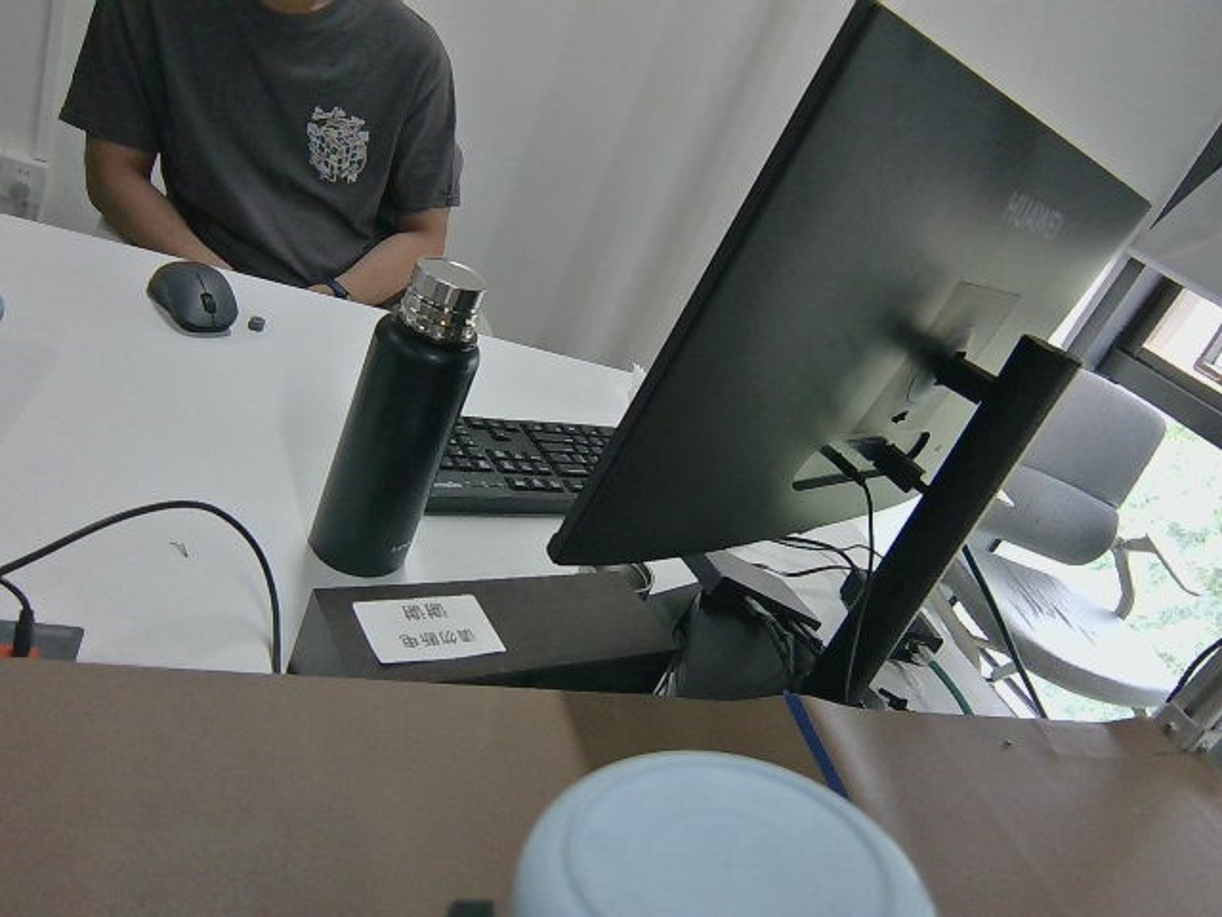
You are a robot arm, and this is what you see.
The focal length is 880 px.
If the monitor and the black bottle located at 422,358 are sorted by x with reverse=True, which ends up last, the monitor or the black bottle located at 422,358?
the black bottle
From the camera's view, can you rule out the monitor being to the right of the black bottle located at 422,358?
no
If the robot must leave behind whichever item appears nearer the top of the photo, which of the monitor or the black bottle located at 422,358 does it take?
the black bottle
